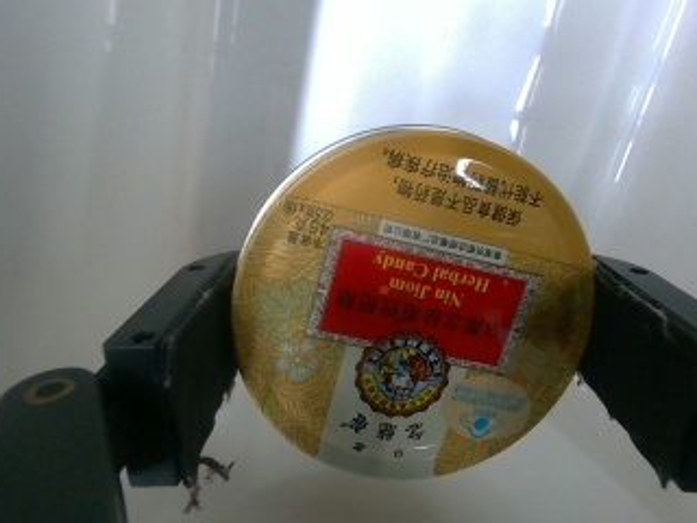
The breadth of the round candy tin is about 62 millimeters.
